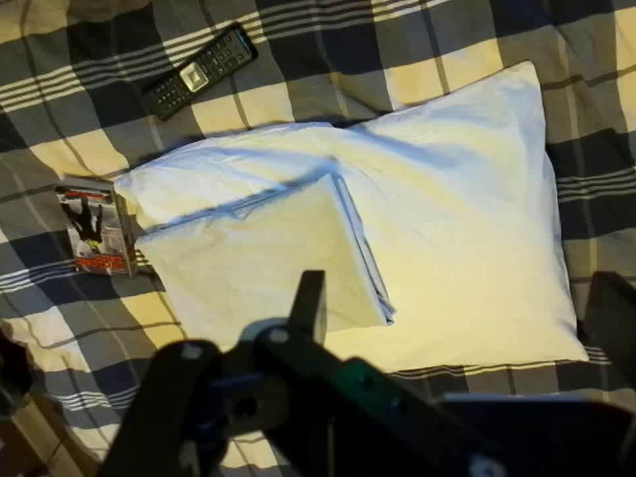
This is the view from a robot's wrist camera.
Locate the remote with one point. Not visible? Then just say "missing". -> (200, 73)
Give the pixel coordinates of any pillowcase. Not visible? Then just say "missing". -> (252, 258)
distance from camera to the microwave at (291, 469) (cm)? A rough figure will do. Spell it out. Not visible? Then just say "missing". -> missing
